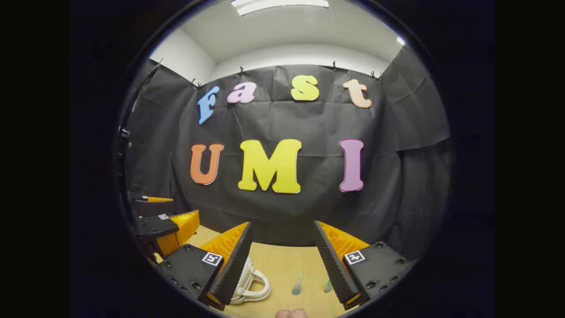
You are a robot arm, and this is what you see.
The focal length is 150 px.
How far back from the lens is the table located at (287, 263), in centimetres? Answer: 48.7 centimetres.
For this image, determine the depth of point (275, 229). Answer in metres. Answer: 0.710 metres.
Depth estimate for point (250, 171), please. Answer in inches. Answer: 32.1 inches.
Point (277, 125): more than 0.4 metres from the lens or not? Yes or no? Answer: Yes.
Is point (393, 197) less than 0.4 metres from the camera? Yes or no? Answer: No.
